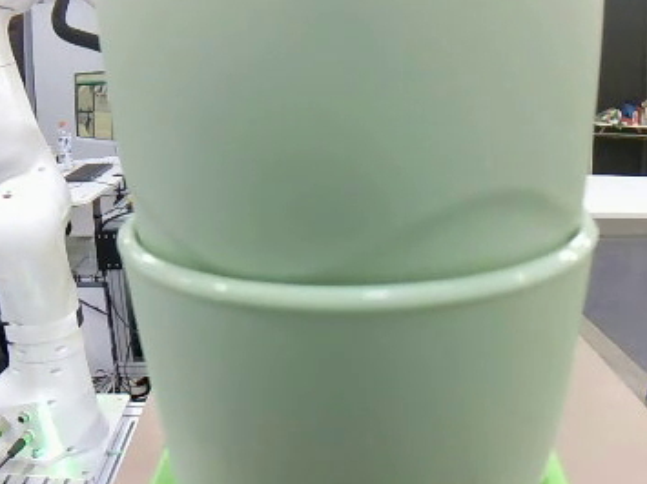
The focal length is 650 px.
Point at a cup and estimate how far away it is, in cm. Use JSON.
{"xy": [361, 432], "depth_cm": 7.3}
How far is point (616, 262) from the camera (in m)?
4.314
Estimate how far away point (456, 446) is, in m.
0.075
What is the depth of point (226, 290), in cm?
6.9
